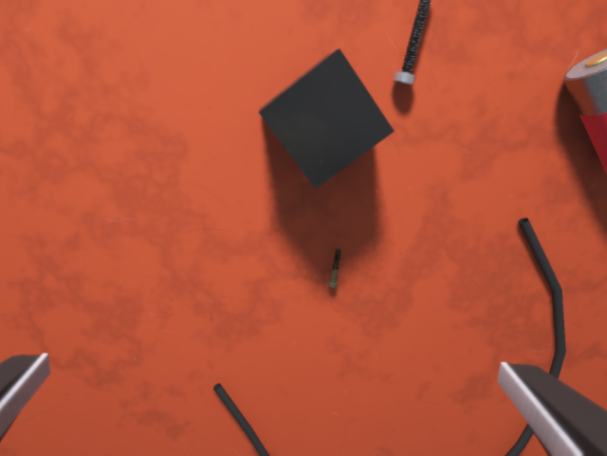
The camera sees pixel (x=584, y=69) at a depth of 19 cm.
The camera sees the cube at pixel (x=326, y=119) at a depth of 17 cm.
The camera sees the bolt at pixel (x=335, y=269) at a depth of 22 cm.
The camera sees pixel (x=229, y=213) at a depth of 21 cm.
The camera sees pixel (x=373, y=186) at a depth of 21 cm.
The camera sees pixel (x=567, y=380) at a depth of 26 cm.
